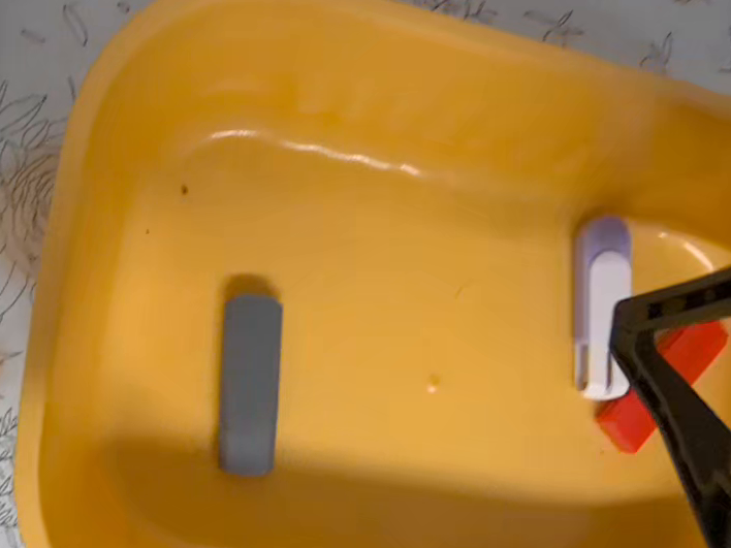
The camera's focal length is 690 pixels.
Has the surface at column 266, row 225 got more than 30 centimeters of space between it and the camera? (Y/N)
N

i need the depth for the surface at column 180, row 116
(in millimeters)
Roughly 214 millimeters

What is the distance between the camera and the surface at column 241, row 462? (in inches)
Roughly 8.3 inches

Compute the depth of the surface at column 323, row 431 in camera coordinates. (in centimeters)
Roughly 22.4 centimeters

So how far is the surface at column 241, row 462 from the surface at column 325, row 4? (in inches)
Roughly 4.8 inches

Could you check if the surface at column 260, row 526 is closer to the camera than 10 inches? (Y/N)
Y

